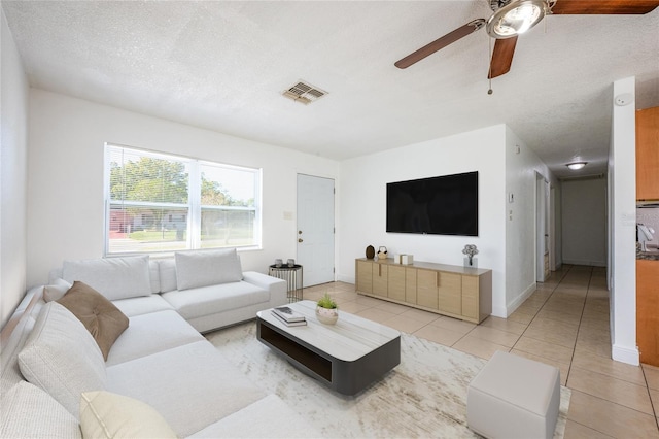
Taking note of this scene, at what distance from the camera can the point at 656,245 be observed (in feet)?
8.45

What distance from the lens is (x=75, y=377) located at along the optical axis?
1.05 metres

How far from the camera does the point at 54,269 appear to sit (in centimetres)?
272

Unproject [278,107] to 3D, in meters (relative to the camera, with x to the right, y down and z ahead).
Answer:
(-0.58, -1.28, 3.13)

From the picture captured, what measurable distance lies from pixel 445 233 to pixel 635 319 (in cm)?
208

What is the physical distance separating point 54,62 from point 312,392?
3.40 m

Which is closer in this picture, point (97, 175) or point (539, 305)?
point (97, 175)

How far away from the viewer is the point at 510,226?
150 inches

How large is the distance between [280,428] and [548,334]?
3345 mm

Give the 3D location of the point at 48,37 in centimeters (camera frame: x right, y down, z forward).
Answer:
(-204, -132, 198)

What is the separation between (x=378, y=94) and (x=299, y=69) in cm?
87

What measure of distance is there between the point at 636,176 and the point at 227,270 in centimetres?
447

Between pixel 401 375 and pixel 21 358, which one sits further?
pixel 401 375

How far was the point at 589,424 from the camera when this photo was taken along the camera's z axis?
1.73 m

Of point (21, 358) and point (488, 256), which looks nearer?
point (21, 358)

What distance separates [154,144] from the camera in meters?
3.49

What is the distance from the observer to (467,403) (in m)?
1.63

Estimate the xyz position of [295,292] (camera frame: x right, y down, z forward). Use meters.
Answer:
(-0.56, 1.19, 4.46)

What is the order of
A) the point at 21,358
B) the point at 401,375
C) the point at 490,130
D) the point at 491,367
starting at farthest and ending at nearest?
1. the point at 490,130
2. the point at 401,375
3. the point at 491,367
4. the point at 21,358

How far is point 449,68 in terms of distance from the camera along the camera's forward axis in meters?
2.31

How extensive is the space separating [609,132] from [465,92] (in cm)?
287

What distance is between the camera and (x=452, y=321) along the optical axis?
3.47 m

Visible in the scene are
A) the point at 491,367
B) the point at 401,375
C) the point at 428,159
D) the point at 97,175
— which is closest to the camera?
the point at 491,367
